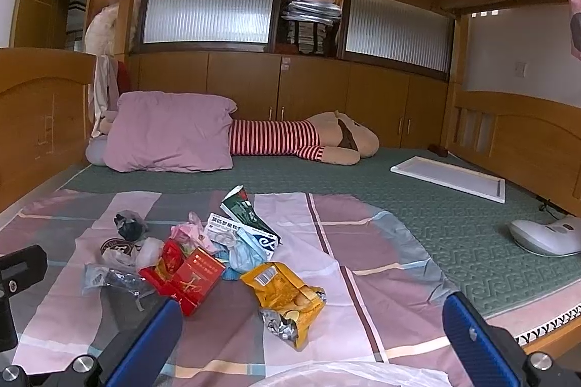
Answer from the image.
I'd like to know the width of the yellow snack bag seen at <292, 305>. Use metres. roughly 0.113 metres
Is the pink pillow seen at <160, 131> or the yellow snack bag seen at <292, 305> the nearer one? the yellow snack bag
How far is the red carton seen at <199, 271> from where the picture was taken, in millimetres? roughly 437 millimetres
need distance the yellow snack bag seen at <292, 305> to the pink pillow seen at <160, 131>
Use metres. roughly 0.932 metres
